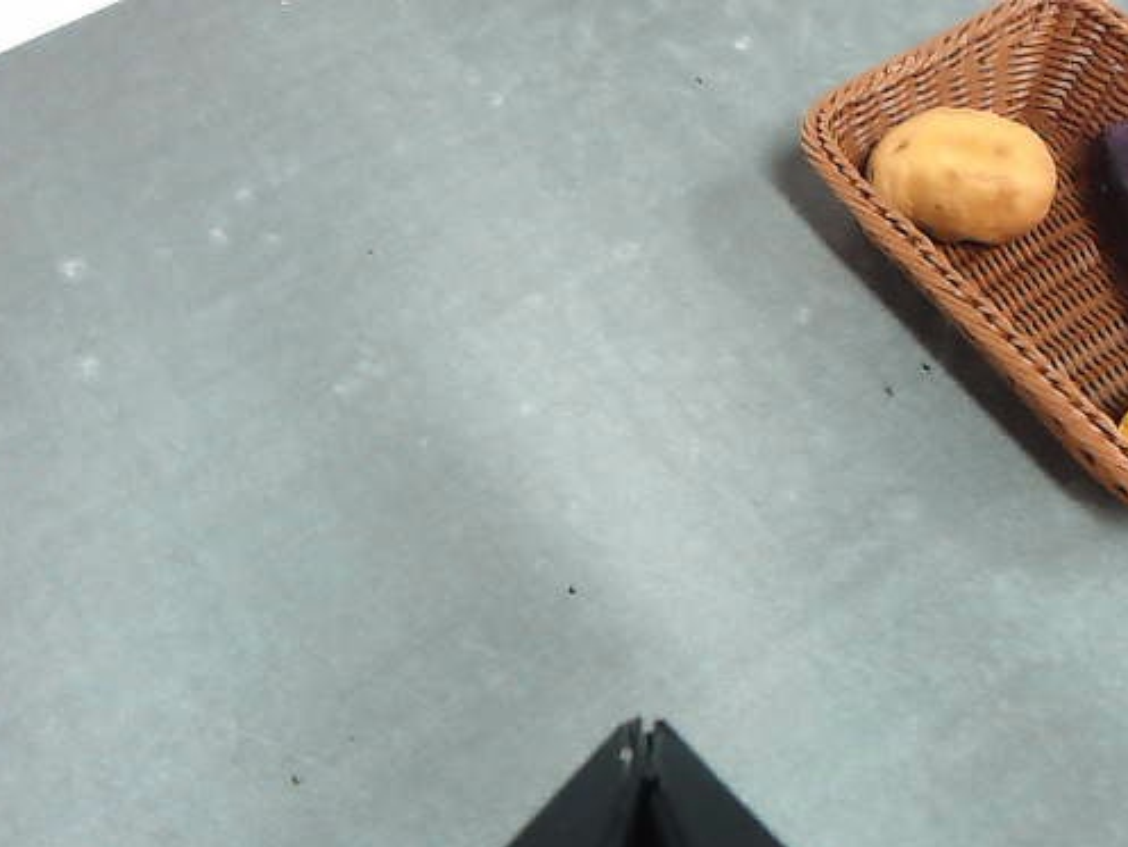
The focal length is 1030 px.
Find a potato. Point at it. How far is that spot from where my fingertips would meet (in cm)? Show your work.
Where the fingertips would meet: pixel (642, 755), depth ≈ 13.3 cm
Potato: pixel (963, 171), depth ≈ 50.9 cm
Ahead = object depth - fingertip depth = 50.9 - 13.3 = 37.6 cm
Right of the fingertips ≈ 15.7 cm
Down from the fingertips ≈ -21.2 cm
Straight-line distance = √(ahead² + right² + down²) = √(37.6² + 15.7² + (-21.2)²) = 45.9 cm
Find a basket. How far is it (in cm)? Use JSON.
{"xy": [990, 314], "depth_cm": 47.1}
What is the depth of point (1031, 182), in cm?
51.0
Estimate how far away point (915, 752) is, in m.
0.446
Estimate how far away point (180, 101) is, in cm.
64.6
